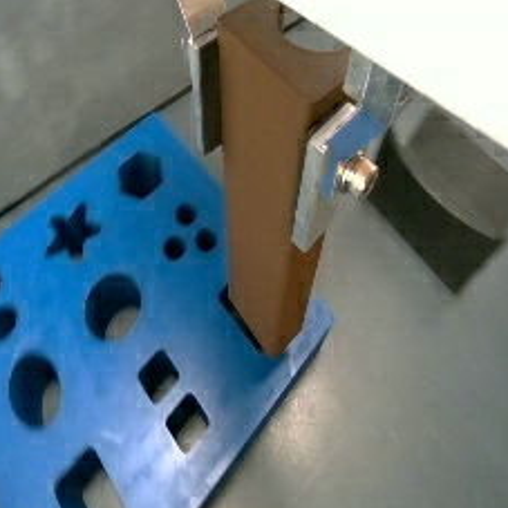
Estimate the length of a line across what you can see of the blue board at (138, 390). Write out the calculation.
Actual size ≈ 22.9 cm
Edge pixels: (2, 235), (218, 480)
Size in the image = sqrt((218 - 2)^2 + (480 - 235)^2) = 327 px
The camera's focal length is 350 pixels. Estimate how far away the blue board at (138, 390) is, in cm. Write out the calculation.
Distance = focal length * actual size / size in the image = 350 * 22.9 / 327 = 24.5 cm
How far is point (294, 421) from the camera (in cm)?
28.4
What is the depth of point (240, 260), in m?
0.199
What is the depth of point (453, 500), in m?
0.263
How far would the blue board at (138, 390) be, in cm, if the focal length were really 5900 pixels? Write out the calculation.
Distance = focal length * actual size / size in the image = 5900 * 22.9 / 327 = 413.2 cm
